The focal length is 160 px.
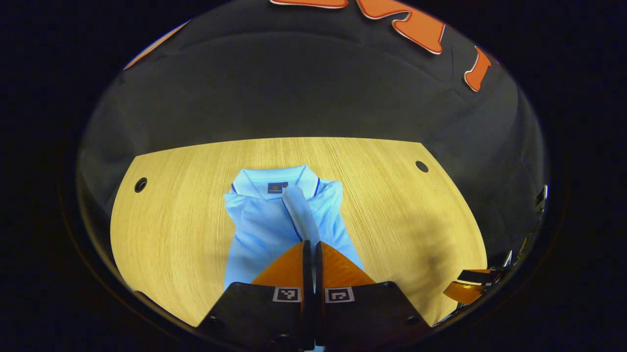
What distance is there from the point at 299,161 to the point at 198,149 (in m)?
0.296

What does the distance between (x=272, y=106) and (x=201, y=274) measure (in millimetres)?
399

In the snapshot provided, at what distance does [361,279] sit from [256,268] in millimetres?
193

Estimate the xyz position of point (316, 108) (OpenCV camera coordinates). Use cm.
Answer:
(0.7, -18.9, 33.1)

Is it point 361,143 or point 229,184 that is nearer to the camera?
point 229,184

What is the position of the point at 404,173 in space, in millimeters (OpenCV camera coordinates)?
(258, -21, 391)

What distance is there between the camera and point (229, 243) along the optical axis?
22.3 centimetres

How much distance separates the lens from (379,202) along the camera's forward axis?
0.320m

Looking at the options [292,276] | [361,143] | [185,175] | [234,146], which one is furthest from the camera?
[361,143]

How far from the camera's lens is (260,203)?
0.280 m

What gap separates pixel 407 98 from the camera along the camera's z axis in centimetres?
31.1

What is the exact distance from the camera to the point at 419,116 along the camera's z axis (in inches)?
14.27

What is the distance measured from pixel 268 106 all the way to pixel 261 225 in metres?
0.273

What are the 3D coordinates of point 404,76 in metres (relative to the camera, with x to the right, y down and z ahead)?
(0.218, -0.283, 0.248)

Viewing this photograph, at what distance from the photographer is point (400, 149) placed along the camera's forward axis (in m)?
0.460

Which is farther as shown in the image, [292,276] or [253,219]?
[253,219]

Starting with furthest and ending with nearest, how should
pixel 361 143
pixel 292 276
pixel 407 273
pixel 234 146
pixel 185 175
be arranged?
pixel 361 143 > pixel 234 146 > pixel 185 175 > pixel 407 273 > pixel 292 276

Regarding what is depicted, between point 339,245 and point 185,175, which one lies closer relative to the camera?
point 339,245

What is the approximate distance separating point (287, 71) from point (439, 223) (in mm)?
528

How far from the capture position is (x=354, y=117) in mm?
381

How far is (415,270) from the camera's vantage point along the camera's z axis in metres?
0.220

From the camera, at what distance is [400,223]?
290 mm

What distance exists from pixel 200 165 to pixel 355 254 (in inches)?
16.29
